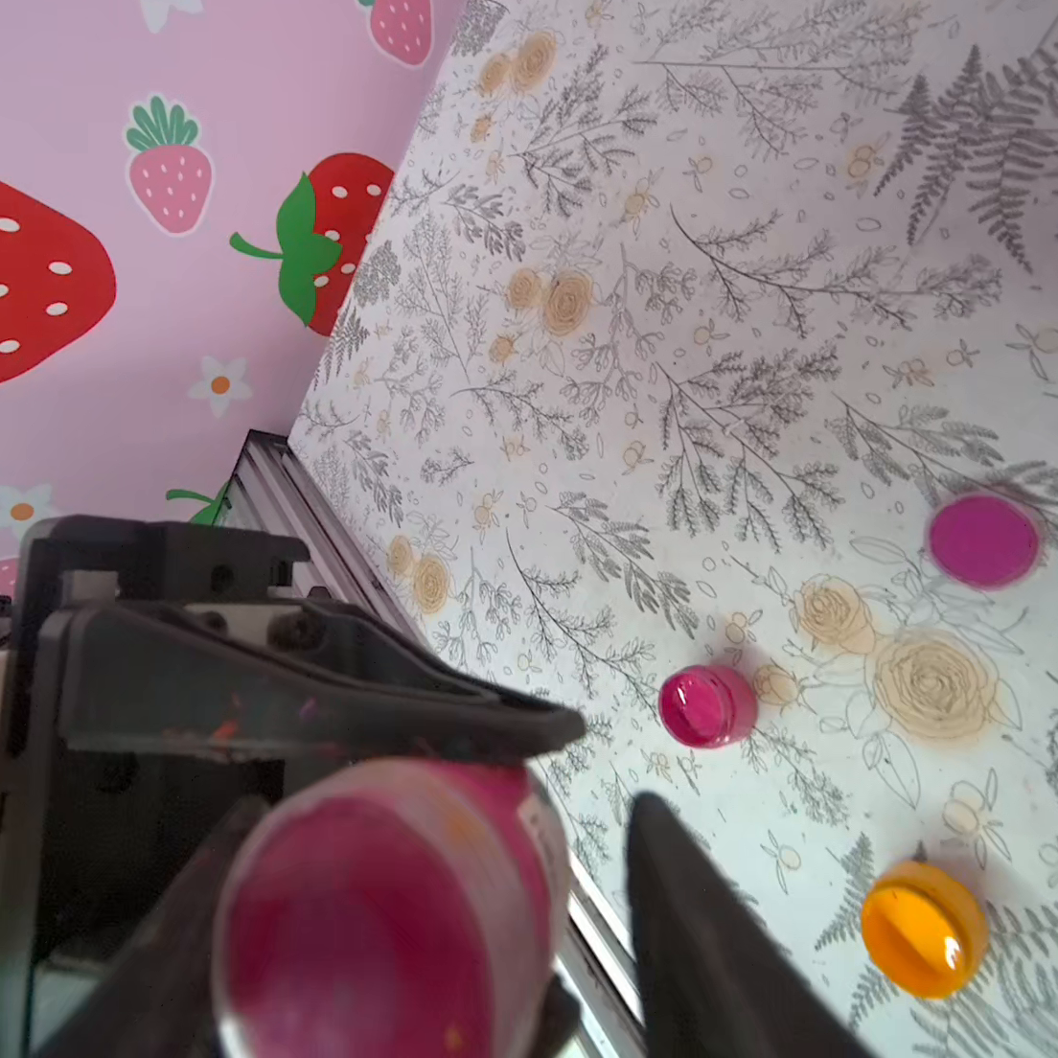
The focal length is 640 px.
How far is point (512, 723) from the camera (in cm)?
9.6
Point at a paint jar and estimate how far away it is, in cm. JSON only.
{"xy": [919, 920], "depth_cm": 22.4}
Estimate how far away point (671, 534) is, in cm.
33.1
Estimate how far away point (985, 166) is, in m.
0.257
